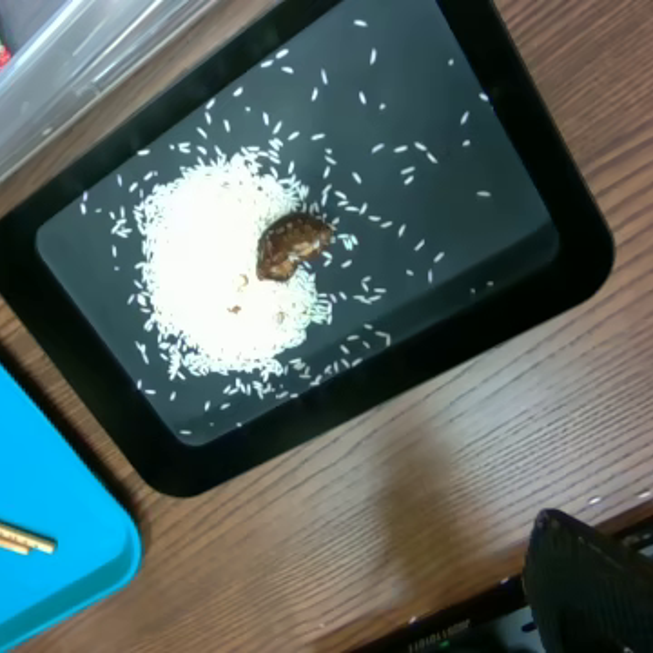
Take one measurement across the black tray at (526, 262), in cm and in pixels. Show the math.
Real size ≈ 28.1 cm
Opposite edges: (45, 349), (538, 98)
Size in pixels = √((538 − 45)² + (349 − 98)²) = 553 px
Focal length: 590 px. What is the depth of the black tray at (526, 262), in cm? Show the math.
Depth = focal length × real size / size in pixels = 590 × 28.1 / 553 = 30.0 cm
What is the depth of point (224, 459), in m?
0.357
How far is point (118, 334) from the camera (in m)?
0.354
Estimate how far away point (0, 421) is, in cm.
39.0
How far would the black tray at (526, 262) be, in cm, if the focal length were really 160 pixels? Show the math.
Depth = focal length × real size / size in pixels = 160 × 28.1 / 553 = 8.1 cm
